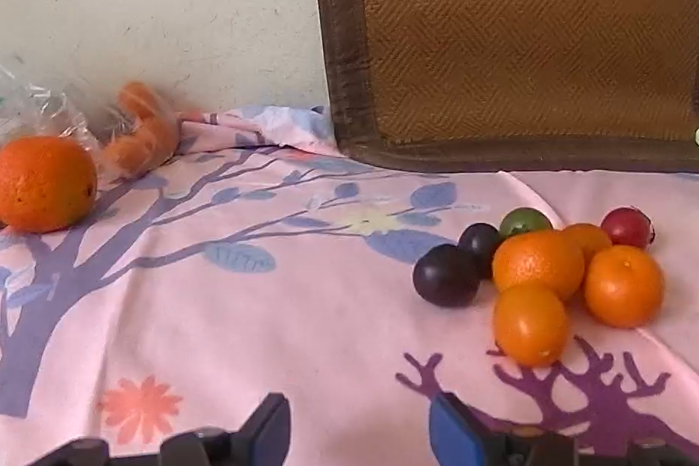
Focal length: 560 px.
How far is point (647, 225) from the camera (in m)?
0.275
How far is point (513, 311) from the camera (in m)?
0.204
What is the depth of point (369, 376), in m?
0.206
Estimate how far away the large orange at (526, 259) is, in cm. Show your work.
True span ≈ 4.0 cm
Opposite edges: (494, 255), (585, 269)
Span in pixels = sqrt((585 - 494)^2 + (269 - 255)^2) = 92 px
Depth = focal length * true span / span in pixels = 560 * 4.0 / 92 = 24.3 cm
